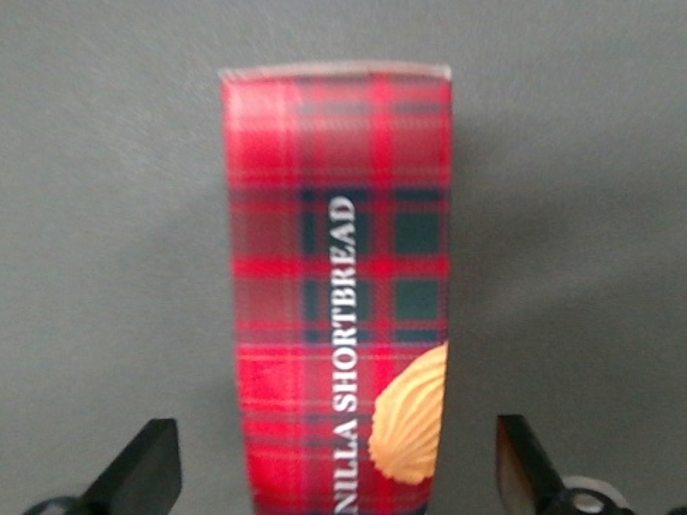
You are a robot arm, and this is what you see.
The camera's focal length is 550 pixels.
For this image, determine the depth of pixel (144, 103). Report lengths in inches.
=> 7.7
the depth at pixel (474, 111), in inches?
=> 7.4
Depth check: which is nearer the camera, pixel (414, 320) or pixel (474, 4)?
=> pixel (414, 320)
Give the depth of pixel (574, 256) relative to the camera. Report lengths in inches.
=> 7.7
I want the one farther from the camera, pixel (615, 300) or pixel (423, 116).
=> pixel (615, 300)
I'm wondering how far pixel (474, 4) is from pixel (574, 256). Report lengths in inches.
=> 3.8
